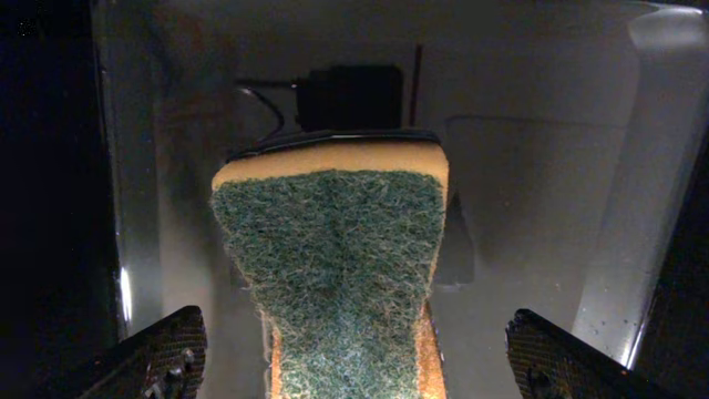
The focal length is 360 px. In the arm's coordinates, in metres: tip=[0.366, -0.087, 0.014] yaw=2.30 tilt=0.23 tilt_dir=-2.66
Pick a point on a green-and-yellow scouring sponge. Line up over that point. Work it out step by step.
Green-and-yellow scouring sponge: at (331, 255)
Where the gripper would land: (352, 326)
Offset right in the image ≈ -0.006 m
Offset up in the image ≈ 0.025 m
Image right, in the arm's axes = (cos(yaw), sin(yaw)) = (cos(2.30), sin(2.30)) = (-0.666, 0.746)
Image up, in the arm's axes = (-sin(yaw), cos(yaw)) = (-0.746, -0.666)
Move = offset right * image right + offset up * image up = -0.006 * (-0.666, 0.746) + 0.025 * (-0.746, -0.666) = (-0.015, -0.021) m
Goal = tip + move = (0.366, -0.087) + (-0.015, -0.021) = (0.351, -0.108) m
Length of the move = sqrt((-0.015)^2 + (-0.021)^2) = 0.026 m
Lined up before moving (within 0.02 m)? 0.026 >= 0.02, so no
